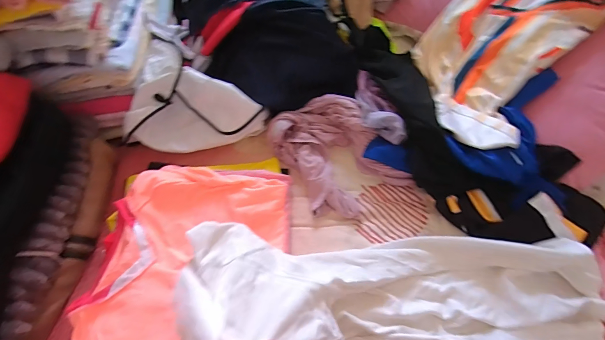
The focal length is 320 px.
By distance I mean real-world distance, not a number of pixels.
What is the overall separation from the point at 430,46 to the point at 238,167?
0.509 m

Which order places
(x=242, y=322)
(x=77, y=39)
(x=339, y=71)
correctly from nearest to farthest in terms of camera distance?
1. (x=242, y=322)
2. (x=77, y=39)
3. (x=339, y=71)

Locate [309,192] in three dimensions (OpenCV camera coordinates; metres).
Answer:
(0.012, 0.043, 0.619)

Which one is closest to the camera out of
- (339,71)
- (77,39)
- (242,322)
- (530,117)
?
(242,322)

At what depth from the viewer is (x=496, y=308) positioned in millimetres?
499

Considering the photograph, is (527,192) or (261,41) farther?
(261,41)

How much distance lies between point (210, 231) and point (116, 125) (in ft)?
1.246

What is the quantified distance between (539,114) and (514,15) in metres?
0.209

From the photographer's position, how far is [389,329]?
18.83 inches

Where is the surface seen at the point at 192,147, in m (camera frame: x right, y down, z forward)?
(-0.232, -0.047, 0.669)

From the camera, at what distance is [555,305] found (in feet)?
1.582

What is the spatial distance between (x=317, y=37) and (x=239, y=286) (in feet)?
1.624

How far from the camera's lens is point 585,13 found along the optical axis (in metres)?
0.584

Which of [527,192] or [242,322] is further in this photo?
[527,192]

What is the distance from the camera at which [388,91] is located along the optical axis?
0.634 meters

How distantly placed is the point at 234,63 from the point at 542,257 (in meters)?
0.654

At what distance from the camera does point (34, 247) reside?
497mm

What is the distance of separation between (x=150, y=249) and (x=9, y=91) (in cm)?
34.3

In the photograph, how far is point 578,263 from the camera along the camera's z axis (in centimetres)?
50.3

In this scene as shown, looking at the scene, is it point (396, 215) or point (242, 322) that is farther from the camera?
point (396, 215)

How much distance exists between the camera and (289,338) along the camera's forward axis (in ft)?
1.331

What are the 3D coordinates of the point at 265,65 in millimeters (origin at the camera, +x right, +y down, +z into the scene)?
(-78, -220, 673)

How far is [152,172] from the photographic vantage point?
600 mm
